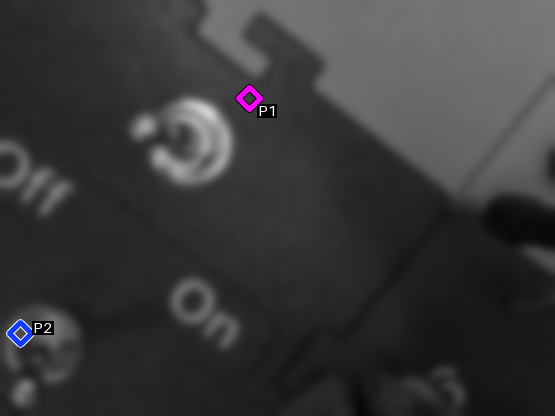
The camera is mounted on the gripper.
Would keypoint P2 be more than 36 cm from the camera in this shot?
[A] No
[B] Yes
[A]
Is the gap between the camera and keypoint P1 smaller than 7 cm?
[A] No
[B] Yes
[A]
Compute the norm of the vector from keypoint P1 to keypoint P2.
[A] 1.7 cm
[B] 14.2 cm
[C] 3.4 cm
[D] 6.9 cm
[D]
